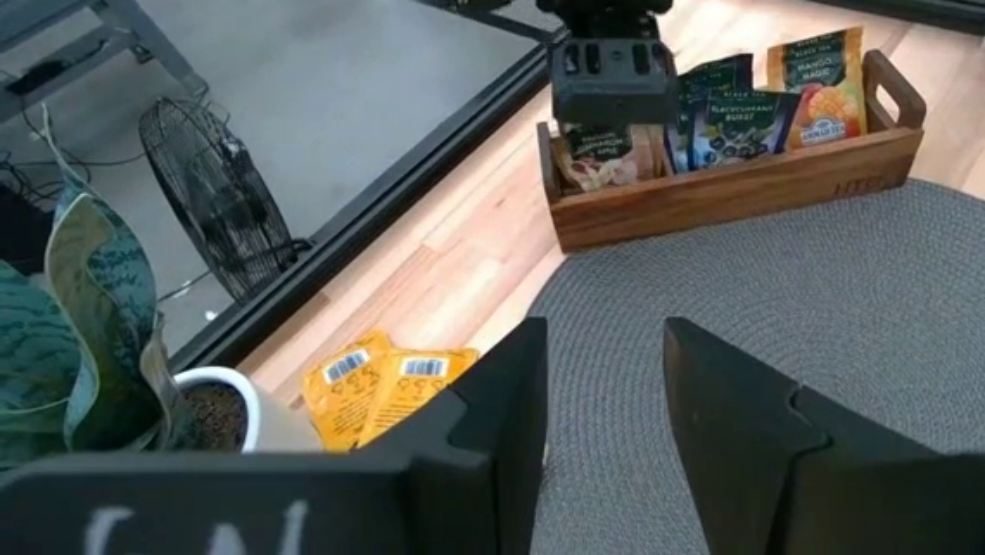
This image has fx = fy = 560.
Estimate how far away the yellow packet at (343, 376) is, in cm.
35.3
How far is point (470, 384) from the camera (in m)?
0.076
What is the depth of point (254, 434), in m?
0.283
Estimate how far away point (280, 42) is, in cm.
248.0
